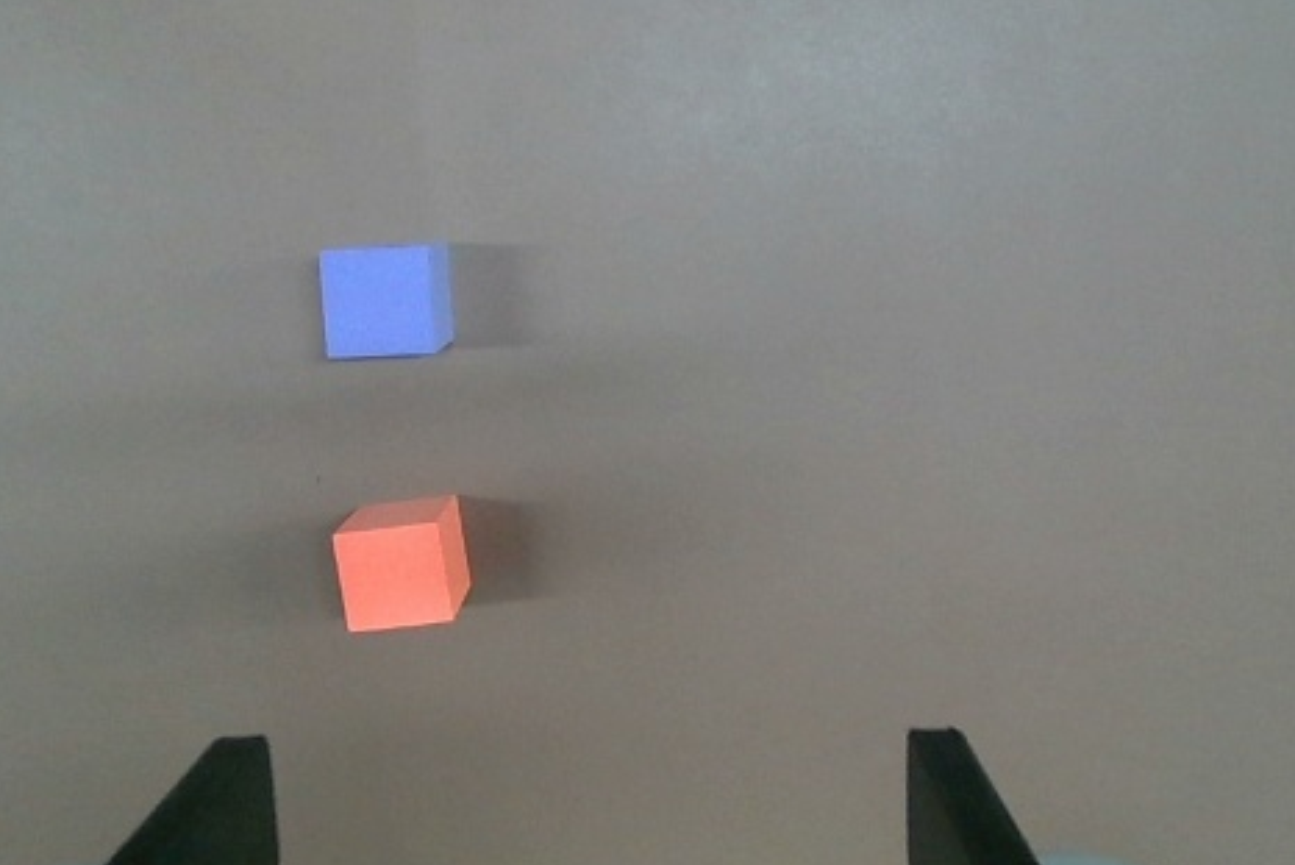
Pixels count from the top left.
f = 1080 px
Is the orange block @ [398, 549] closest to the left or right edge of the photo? left
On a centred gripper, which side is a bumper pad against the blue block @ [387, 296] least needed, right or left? right
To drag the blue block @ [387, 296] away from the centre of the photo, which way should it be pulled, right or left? left
